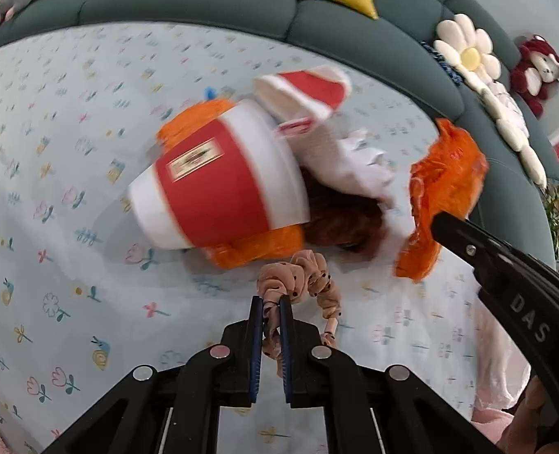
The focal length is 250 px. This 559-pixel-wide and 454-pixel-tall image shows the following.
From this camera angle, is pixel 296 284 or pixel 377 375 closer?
pixel 377 375

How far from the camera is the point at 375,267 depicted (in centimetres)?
20.5

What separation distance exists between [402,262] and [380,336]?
64 millimetres

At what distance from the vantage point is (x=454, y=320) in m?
0.22

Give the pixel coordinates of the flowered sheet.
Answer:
(44, 217)

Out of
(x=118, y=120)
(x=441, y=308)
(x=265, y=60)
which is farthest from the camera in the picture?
(x=265, y=60)

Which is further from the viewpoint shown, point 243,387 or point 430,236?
point 430,236

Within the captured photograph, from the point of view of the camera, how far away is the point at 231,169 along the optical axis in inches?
5.27

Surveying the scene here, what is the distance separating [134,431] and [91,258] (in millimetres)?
139

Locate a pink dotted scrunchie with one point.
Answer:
[302, 278]

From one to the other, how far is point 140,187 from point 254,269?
0.09 m

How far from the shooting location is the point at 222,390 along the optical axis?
6.0cm

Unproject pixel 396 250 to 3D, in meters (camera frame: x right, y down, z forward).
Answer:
(0.111, 0.022, 0.221)

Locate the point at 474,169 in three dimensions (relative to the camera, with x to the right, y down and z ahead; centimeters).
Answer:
(13.5, -4.1, 13.4)

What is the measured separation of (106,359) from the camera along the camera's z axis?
0.378 feet

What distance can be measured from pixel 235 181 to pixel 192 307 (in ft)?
0.27

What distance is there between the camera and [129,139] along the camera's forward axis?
179mm

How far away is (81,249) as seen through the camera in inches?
5.32

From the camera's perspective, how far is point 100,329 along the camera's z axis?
12.1 cm
